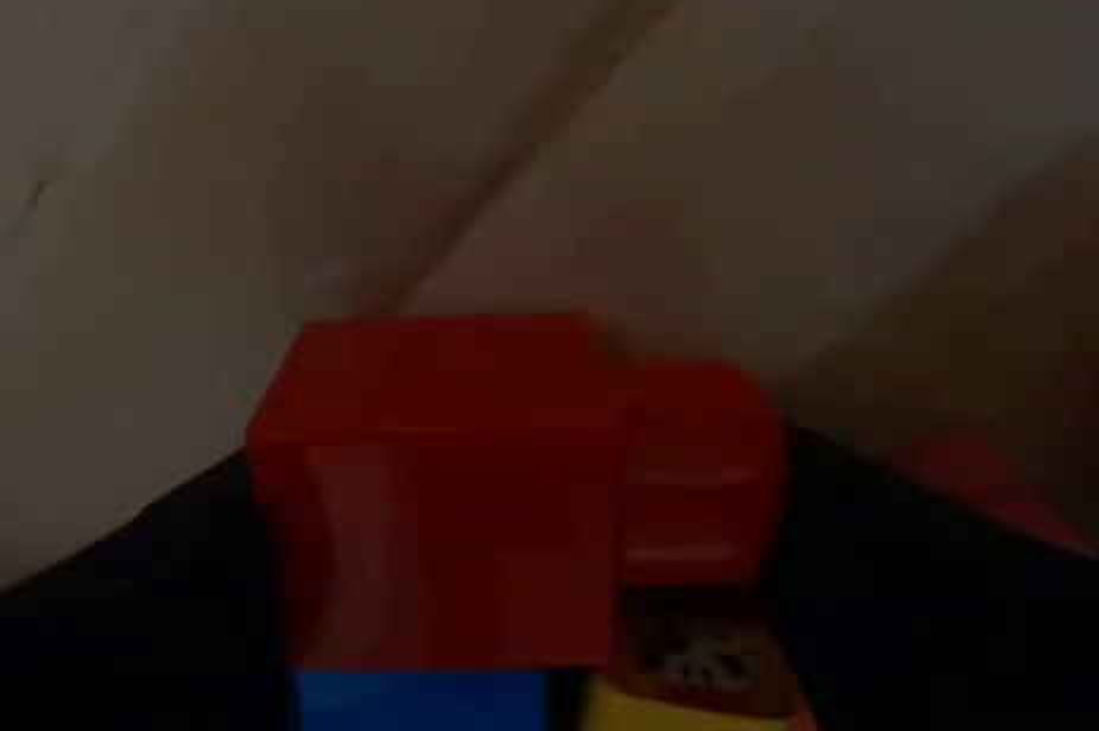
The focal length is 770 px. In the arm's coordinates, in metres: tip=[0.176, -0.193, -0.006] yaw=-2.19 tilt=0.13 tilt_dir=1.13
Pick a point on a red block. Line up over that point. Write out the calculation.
Red block: at (445, 487)
Spot straight below the gripper: (532, 445)
Error right in the picture ≈ -0.007 m
Error up in the picture ≈ 0.013 m (measured in the arm's xy plane; from this camera angle, the point appears below the landing spot)
Picture right, in the arm's axes = (cos(yaw), sin(yaw)) = (cos(-2.19), sin(-2.19)) = (-0.580, -0.814)
Picture up, in the arm's axes = (-sin(yaw), cos(yaw)) = (0.814, -0.580)
Move = error right * picture right + error up * picture up = -0.007 * (-0.580, -0.814) + 0.013 * (0.814, -0.580) = (0.015, -0.002) m
Target = tip + move = (0.176, -0.193) + (0.015, -0.002) = (0.191, -0.195) m
Distance to move = sqrt(0.015^2 + (-0.002)^2) = 0.015 m
Lined up before moving (within 0.02 m)? 0.015 < 0.02, so yes
